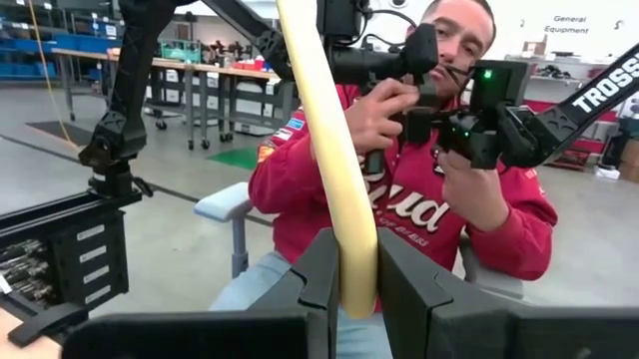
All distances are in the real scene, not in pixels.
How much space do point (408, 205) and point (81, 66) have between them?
5.94 m

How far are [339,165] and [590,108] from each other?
0.41 m

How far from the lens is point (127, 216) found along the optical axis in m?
2.25

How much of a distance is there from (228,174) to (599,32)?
225.89 inches

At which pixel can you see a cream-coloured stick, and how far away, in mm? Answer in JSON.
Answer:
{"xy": [324, 130], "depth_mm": 90}

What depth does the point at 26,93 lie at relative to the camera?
5.17 m

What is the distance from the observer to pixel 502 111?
409 millimetres

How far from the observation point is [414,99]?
431mm

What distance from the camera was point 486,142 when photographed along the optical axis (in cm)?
42.0

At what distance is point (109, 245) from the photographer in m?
0.58

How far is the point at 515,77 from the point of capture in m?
0.40

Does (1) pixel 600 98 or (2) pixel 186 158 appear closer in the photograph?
(1) pixel 600 98

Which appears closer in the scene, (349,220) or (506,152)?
(349,220)

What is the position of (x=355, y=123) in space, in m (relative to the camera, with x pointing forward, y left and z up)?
(0.433, -0.045, 0.081)

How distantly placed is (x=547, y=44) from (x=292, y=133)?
5.99 meters

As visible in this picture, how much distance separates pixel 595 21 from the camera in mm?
4779

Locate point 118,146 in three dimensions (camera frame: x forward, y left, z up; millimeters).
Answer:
(537, 341, 62)

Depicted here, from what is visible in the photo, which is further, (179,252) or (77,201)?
(179,252)
